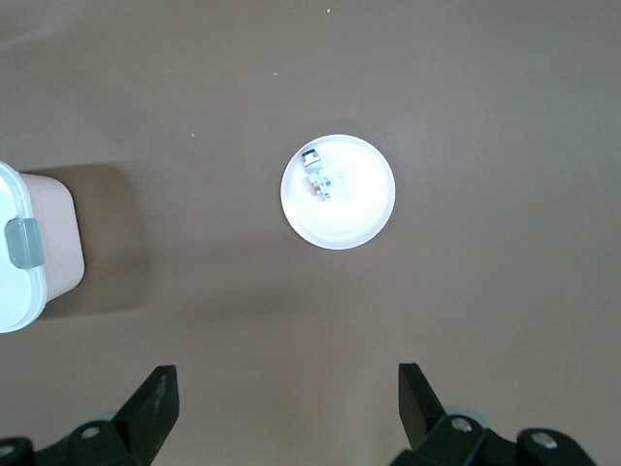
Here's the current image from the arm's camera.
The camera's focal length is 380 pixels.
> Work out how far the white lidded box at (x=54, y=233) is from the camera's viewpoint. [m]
Approximately 0.555 m.
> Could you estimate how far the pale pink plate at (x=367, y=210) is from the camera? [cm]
Approximately 62.3 cm.
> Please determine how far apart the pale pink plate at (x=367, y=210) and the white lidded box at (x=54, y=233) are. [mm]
Approximately 481 mm.
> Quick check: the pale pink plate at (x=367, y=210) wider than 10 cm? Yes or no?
Yes.
